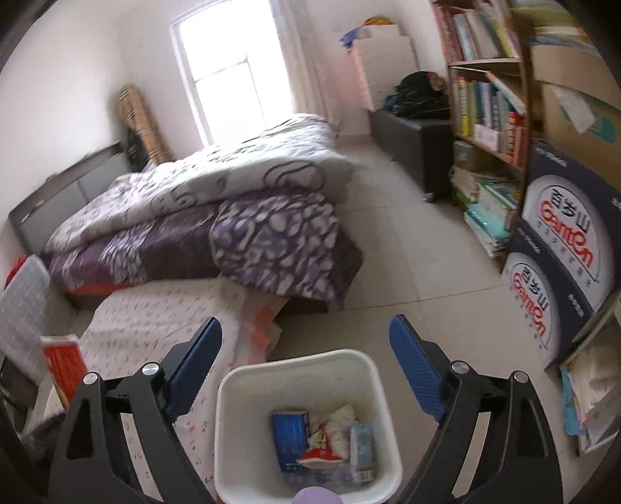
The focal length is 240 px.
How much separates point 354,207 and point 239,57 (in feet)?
6.980

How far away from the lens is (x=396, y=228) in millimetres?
951

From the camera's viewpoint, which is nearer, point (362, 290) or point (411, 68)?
point (362, 290)

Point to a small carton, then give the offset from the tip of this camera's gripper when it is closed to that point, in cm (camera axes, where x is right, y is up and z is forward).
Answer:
(361,446), offset (9.5, -28.9, 17.8)

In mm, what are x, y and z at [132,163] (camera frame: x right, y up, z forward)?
(-1837, 998, 1903)

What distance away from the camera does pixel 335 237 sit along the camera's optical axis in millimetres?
514

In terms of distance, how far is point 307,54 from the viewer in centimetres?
162.4

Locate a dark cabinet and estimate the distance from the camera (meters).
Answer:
(411, 135), 0.929 meters

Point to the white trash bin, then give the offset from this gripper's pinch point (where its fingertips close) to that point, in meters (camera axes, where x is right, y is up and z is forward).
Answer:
(241, 392), offset (-0.102, -0.175, 0.194)

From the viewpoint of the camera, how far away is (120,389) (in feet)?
0.183

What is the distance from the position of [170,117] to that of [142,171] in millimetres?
753

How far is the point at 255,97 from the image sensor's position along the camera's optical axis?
2.046 metres

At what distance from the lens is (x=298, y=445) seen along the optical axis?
0.359 meters

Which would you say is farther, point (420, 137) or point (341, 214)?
point (341, 214)

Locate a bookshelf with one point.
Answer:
(485, 96)

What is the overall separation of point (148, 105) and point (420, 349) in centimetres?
324.9

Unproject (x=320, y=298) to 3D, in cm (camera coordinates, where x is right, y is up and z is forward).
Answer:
(3.1, -8.5, 48.9)

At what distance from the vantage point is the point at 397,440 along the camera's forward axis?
0.369 m

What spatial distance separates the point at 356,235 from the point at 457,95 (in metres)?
0.752

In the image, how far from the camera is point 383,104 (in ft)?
4.584

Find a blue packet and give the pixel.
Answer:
(290,436)

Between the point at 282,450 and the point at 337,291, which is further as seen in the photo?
the point at 337,291
